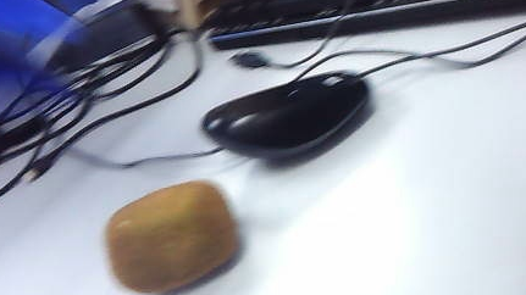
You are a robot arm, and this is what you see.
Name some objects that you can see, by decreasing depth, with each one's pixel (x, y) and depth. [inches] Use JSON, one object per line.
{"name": "black cable", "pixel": [118, 57], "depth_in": 22.9}
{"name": "black cable", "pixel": [44, 163], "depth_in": 18.9}
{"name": "black cable", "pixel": [77, 152], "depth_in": 18.7}
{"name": "black computer mouse", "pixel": [291, 120], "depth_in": 13.2}
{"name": "brown potato", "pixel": [165, 239], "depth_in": 11.1}

